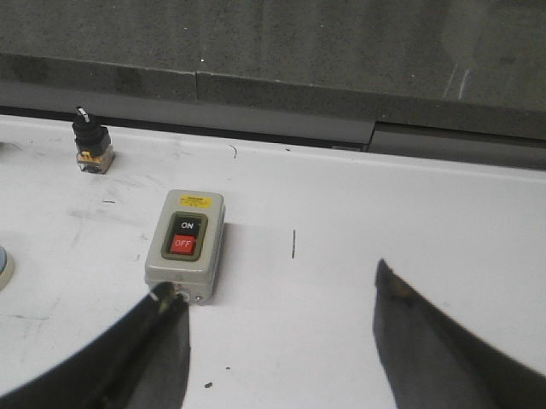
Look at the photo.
Tell me the sideways distance I'd have to cover to line up with the grey switch box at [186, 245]. I need it in mm.
Something like 77 millimeters to the left.

How far in front of the tool tip does the grey switch box sit along the gripper's axis, ignoring sideways offset? I need it in mm.
About 225 millimeters.

